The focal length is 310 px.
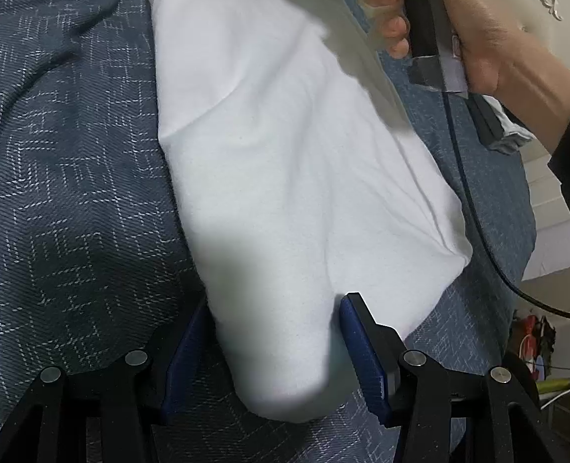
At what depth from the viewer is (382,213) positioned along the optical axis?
180 millimetres

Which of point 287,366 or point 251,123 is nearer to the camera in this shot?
point 287,366

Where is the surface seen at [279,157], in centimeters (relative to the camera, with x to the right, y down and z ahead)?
(-0.2, -3.4, 13.7)

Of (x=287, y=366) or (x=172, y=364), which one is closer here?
(x=172, y=364)

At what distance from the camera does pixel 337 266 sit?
143 millimetres

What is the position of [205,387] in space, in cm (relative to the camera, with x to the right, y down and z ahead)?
(-3.0, 6.2, 10.5)

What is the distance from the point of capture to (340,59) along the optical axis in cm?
20.9

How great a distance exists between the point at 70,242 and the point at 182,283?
0.048 meters

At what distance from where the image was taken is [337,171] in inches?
6.67

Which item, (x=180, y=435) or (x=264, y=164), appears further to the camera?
(x=264, y=164)

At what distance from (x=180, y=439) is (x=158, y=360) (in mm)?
45

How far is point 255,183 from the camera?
0.125 m

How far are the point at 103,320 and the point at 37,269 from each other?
0.031 m

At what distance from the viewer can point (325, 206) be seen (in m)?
0.150

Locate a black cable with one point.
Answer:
(467,195)

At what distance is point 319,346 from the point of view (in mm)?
114

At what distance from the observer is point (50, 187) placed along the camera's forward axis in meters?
0.090

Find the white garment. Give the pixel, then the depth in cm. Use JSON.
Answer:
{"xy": [298, 136], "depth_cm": 15.2}

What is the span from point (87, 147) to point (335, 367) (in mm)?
139

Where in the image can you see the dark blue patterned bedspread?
(14, 136)
